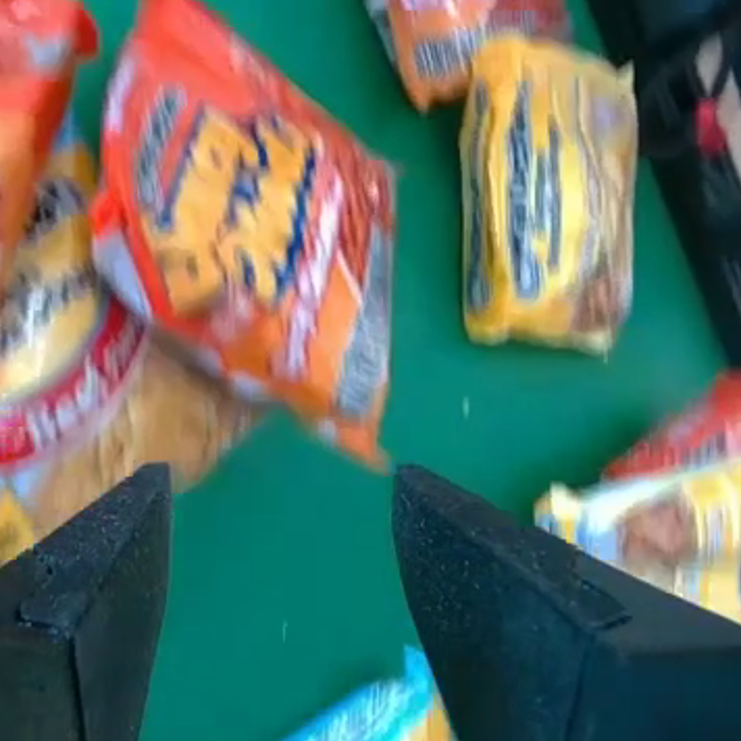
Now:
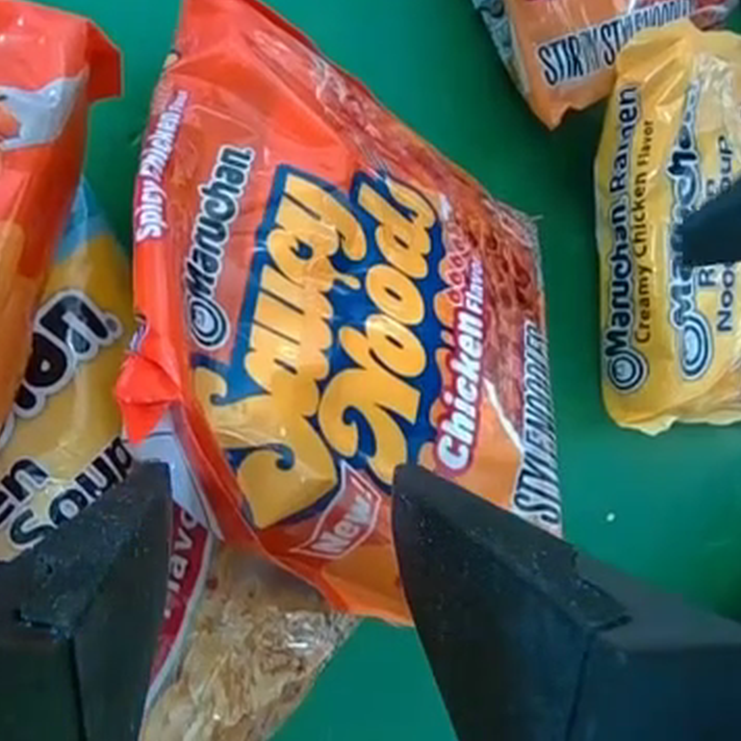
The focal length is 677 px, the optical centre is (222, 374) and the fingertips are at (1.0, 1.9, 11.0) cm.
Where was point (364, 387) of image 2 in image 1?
[250, 237]
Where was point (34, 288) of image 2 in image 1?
[38, 163]
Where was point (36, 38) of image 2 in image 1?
[45, 10]
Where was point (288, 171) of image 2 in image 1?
[207, 106]
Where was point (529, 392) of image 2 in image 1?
[371, 268]
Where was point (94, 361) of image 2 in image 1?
[73, 216]
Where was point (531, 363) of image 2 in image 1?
[375, 251]
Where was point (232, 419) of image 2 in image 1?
[162, 239]
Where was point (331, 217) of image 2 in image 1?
[236, 137]
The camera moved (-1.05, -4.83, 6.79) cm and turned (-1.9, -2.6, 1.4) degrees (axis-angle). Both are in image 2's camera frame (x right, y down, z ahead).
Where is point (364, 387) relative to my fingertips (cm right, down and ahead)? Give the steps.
Same point in image 1: (250, 237)
Lens distortion: small
With the camera's turn undone = (250, 237) rotated by (1.9, 2.6, -1.4) degrees = (278, 212)
Disparity in y = 212 − 387 = -175 px
Pixels from centre = 212 − 374 = -162 px
Depth = (focal length × move down − pixels from centre × move ahead) ÷ disparity = (677 × (-4.83) − (-162) × 6.79) ÷ (-175) = (-3269.91 − (-1099.98)) ÷ (-175) = -2169.93 ÷ (-175) = 12.4 cm
Right of the camera = (x − centre x) × depth ÷ focal length = (364 − 222) × 12.4 ÷ 677 = 2.6 cm
Down from the camera = (y − centre y) × depth ÷ focal length = (387 − 374) × 12.4 ÷ 677 = 0.2 cm
From the fingertips = (right, down, depth) − fingertips = (2.6, 0.2, 12.4) − (1.0, 1.9, 11.0) = (1.6, -1.7, 1.4) cm
Between the fingers? no
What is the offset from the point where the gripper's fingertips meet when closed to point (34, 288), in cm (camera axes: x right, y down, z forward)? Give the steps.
Same point in image 1: (38, 163)
Lens distortion: small
With the camera's turn undone = (38, 163) rotated by (1.9, 2.6, -1.4) degrees = (63, 145)
Disparity in y = 145 − 288 = -143 px
Pixels from centre = 145 − 374 = -229 px
Depth = (focal length × move down − pixels from centre × move ahead) ÷ disparity = (677 × (-4.83) − (-229) × 6.79) ÷ (-143) = (-3269.91 − (-1554.91)) ÷ (-143) = -1715 ÷ (-143) = 12.0 cm
Right of the camera = (x − centre x) × depth ÷ focal length = (34 − 222) × 12.0 ÷ 677 = -3.3 cm
Down from the camera = (y − centre y) × depth ÷ focal length = (288 − 374) × 12.0 ÷ 677 = -1.5 cm
From the fingertips = (right, down, depth) − fingertips = (-3.3, -1.5, 12.0) − (1.0, 1.9, 11.0) = (-4.3, -3.4, 1.0) cm
Between the fingers? no
